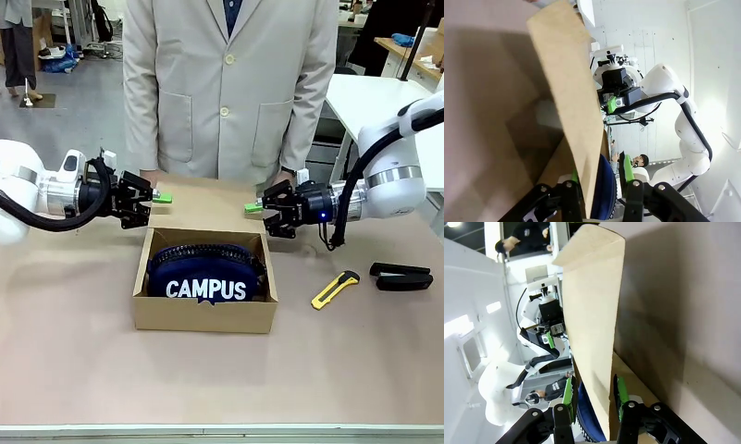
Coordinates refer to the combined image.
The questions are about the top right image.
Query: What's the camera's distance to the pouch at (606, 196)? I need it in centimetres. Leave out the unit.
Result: 24.5
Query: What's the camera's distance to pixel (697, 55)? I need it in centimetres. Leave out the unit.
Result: 252.0
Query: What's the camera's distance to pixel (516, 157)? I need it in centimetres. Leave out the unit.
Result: 18.3
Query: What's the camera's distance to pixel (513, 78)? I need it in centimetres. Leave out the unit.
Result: 19.1
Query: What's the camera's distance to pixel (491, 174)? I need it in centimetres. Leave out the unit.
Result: 13.7
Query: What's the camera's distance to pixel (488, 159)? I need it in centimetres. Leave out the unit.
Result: 13.7
